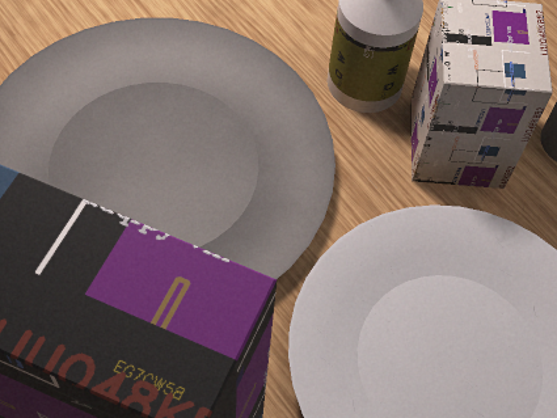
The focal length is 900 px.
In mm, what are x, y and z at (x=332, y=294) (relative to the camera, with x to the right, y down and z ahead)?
(36, 58, 606)

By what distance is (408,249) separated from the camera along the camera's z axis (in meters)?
0.629

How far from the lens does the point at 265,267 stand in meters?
0.614

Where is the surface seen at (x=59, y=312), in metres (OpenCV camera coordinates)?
(-0.067, 0.032, 0.277)

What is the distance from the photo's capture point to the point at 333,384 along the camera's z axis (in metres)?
0.578

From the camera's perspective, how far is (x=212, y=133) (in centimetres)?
68.0

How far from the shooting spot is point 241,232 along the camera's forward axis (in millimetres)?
635

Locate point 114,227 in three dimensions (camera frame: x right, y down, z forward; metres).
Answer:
(-0.053, 0.006, 0.293)

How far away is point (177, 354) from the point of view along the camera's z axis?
10.72 inches

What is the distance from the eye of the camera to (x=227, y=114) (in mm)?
689

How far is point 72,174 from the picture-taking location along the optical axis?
2.151 feet

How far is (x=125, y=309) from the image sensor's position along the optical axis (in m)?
0.279
